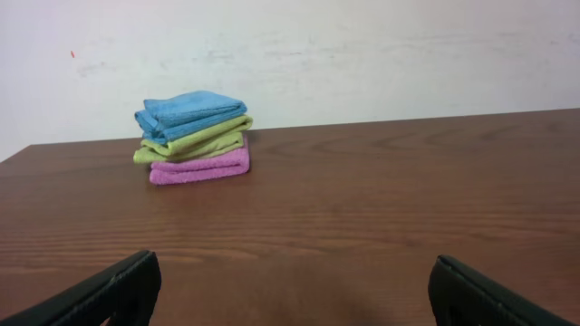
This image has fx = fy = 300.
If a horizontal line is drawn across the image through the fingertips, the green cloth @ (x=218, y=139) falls above it.
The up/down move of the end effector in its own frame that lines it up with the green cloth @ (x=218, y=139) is 4 inches down.
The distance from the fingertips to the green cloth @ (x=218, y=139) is 16 inches.
